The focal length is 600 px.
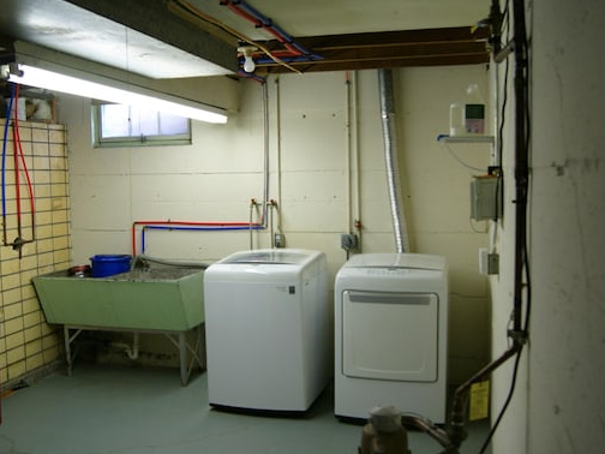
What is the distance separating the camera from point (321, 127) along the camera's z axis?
4735mm

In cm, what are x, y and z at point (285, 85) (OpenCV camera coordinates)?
(-14, -113, 478)

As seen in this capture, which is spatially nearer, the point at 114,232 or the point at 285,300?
the point at 285,300

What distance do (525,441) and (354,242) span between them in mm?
3028

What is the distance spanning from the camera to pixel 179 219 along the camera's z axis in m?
5.10

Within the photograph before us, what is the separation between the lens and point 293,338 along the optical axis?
399 cm

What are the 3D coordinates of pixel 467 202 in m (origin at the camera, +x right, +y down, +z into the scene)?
(1.23, -0.18, 4.52)

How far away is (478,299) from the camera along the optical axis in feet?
14.9

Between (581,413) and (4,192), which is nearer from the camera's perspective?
(581,413)

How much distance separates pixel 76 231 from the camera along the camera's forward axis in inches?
210

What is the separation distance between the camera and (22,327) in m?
4.72

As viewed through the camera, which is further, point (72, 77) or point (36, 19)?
point (72, 77)

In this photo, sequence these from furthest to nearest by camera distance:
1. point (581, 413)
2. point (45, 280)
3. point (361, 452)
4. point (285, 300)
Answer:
point (45, 280), point (285, 300), point (361, 452), point (581, 413)

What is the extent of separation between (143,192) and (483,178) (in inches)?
139

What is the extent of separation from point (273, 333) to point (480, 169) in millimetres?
1906

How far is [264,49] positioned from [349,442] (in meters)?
2.41

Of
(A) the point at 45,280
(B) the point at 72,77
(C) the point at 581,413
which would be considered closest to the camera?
(C) the point at 581,413

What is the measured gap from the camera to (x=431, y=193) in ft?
15.0

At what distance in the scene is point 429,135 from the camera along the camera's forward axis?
456 centimetres

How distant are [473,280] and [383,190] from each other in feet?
3.12

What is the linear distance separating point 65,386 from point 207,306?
1.57 metres

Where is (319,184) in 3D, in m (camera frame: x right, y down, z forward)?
(0.14, -0.34, 4.77)

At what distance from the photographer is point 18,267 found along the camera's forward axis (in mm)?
4681
